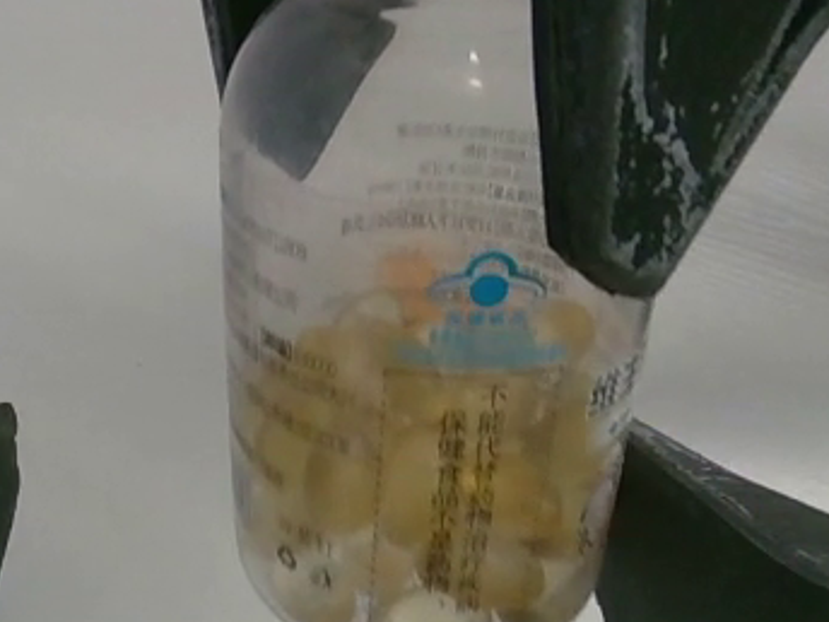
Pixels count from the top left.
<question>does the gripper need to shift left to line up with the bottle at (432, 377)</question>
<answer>nope</answer>
